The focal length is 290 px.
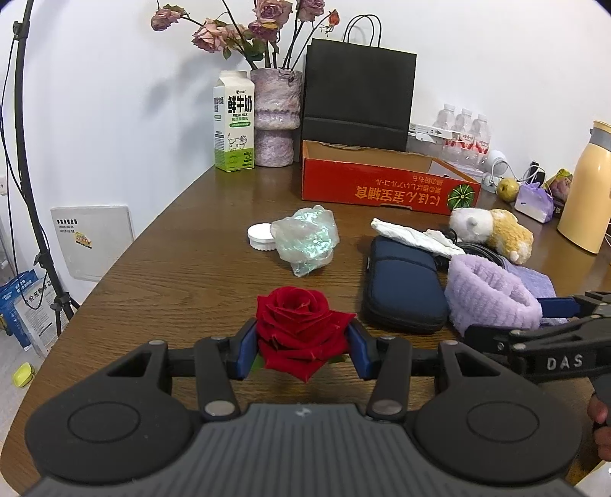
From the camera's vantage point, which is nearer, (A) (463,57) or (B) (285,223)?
(B) (285,223)

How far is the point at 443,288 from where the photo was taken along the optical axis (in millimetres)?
270

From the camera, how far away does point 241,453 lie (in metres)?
0.044

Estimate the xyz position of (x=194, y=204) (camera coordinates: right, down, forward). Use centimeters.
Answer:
(-17.2, -7.9, 42.1)

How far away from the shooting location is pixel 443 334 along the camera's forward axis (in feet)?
0.696

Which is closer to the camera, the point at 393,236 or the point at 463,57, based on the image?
the point at 393,236

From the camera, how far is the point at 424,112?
0.678m

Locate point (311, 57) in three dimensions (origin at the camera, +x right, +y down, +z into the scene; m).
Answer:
(0.015, -0.440, 0.527)

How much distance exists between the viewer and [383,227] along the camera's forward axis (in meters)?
0.285

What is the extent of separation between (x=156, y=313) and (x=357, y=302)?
173 mm

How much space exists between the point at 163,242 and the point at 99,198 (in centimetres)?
73.0

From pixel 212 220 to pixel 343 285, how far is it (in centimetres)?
21.0

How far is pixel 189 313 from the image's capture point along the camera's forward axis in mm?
217

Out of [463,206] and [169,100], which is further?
[169,100]

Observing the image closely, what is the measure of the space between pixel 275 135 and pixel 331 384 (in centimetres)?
57.6

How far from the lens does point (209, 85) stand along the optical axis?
0.638 metres

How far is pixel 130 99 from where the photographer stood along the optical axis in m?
0.632

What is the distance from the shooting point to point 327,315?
13.1cm

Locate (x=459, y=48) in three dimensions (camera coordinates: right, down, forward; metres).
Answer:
(0.446, -0.591, 0.566)

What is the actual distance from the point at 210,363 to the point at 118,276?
0.231m

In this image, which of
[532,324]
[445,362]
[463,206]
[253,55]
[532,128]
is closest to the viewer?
[445,362]

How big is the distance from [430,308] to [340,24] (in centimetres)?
73.1

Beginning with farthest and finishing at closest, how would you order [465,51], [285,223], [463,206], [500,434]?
1. [465,51]
2. [463,206]
3. [285,223]
4. [500,434]
